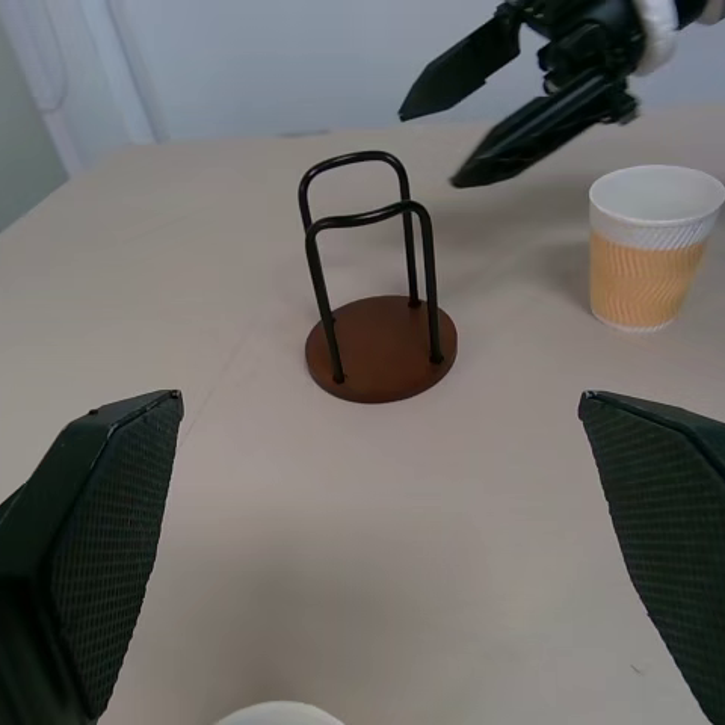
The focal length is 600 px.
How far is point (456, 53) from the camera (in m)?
0.317
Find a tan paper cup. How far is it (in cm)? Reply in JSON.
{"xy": [650, 233], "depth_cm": 31.4}
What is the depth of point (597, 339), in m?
0.368
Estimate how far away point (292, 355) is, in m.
0.414
